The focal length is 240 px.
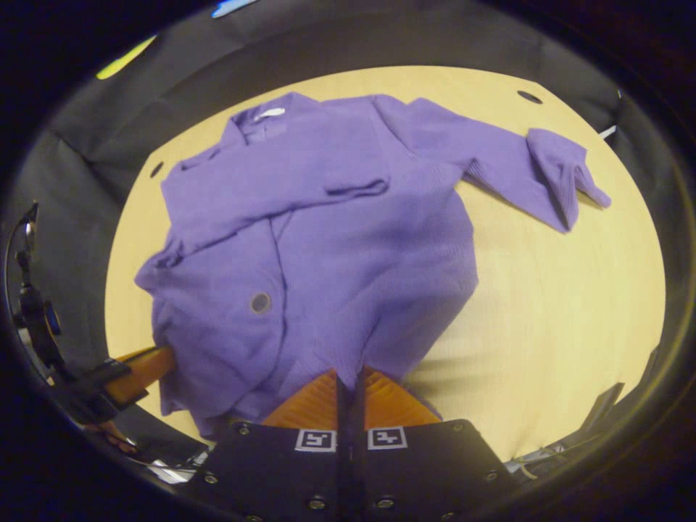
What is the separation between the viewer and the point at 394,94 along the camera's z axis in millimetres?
286

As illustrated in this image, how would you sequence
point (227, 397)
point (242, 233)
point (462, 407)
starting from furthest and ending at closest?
point (242, 233) → point (227, 397) → point (462, 407)

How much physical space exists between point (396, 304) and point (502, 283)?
99 mm

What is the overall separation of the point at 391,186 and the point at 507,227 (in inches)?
4.81

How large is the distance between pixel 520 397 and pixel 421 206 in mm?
224

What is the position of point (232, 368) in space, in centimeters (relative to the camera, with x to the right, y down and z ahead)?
(-11.5, 12.0, 18.7)

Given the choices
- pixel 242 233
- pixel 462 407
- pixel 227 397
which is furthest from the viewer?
pixel 242 233

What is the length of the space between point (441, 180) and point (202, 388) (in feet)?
1.08

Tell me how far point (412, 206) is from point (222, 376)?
0.849ft

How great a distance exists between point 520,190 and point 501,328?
0.501ft

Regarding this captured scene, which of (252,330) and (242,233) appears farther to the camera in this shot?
(242,233)

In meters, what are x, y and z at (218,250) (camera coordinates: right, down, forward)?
(-0.145, -0.014, 0.232)

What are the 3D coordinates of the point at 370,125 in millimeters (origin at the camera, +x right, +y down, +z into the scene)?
(30, -203, 257)

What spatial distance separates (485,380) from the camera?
147 millimetres

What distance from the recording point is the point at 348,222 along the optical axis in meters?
0.21

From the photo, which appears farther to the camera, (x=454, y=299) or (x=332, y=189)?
(x=332, y=189)

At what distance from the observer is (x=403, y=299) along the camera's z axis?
6.85 inches

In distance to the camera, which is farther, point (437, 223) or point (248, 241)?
point (248, 241)

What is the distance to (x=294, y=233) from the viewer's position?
0.22 metres

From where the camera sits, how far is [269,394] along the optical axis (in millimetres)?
173

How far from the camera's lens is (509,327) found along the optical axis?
6.19 inches

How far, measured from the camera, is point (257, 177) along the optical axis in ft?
0.85

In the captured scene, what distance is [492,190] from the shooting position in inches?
7.67
